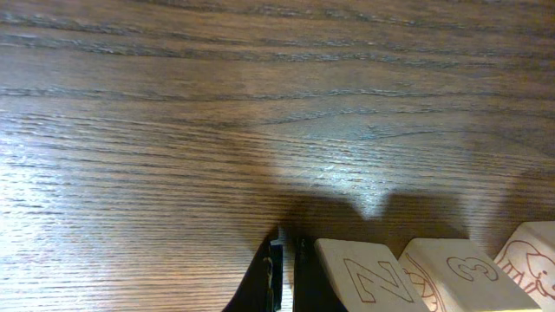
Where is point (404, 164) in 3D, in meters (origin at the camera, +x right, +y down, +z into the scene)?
(0.040, 0.002, 0.088)

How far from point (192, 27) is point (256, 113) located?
0.024 m

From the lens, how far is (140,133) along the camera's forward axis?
0.069 metres

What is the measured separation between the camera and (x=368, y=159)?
0.085 m

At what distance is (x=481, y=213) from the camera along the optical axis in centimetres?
10.7

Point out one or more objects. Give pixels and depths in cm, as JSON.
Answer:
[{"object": "end block", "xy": [364, 279], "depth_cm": 8.5}]

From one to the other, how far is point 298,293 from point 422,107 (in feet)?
0.200

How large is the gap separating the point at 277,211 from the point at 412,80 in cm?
5.4

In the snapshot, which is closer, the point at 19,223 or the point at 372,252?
the point at 19,223

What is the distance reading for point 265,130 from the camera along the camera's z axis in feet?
0.244

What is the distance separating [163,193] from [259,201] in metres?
0.028

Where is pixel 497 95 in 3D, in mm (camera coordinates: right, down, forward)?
(64, -18, 82)

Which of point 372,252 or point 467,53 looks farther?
point 372,252

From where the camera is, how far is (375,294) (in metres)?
0.081

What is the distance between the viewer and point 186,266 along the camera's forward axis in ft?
0.307

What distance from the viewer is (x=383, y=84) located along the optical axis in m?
0.074

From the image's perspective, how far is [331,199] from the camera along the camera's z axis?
0.296 feet
